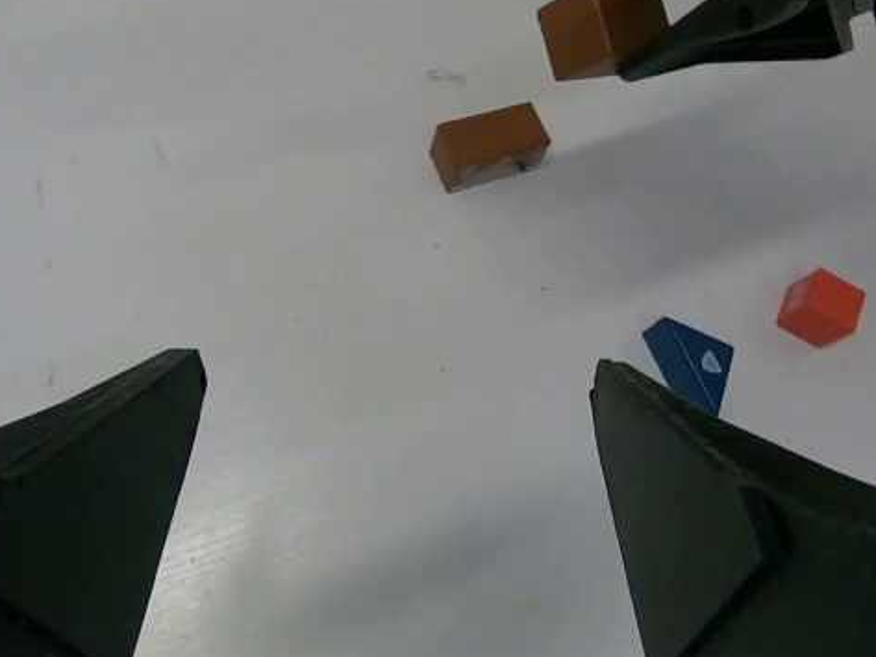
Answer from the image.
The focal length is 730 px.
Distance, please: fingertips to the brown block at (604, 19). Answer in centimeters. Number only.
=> 18.7
